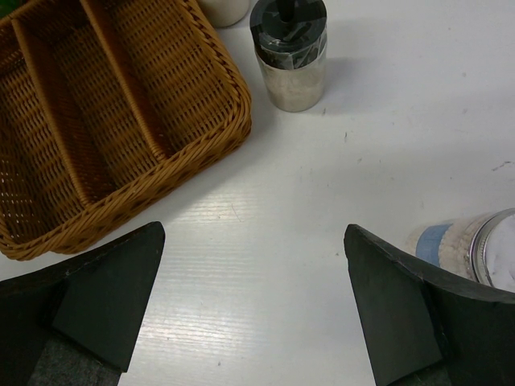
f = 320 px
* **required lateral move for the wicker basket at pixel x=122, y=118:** left
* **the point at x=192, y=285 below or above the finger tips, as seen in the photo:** below
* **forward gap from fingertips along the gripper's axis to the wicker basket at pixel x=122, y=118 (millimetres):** 222
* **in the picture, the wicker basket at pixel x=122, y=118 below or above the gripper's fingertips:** above
